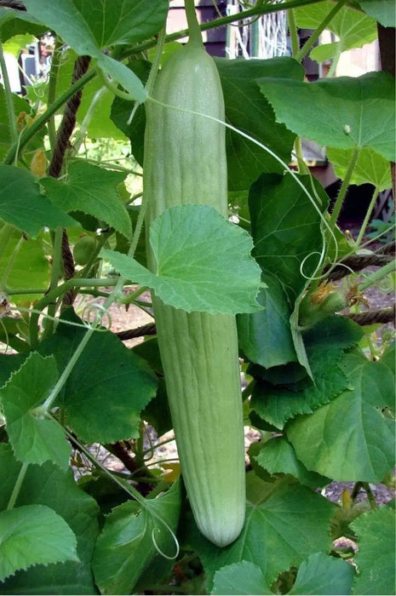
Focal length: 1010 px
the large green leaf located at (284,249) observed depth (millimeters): 900
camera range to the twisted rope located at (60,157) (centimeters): 91.2
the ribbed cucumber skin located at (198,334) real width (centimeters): 6.5
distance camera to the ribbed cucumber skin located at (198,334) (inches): 31.9
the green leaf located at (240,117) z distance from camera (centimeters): 91.5
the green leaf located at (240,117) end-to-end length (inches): 6.4
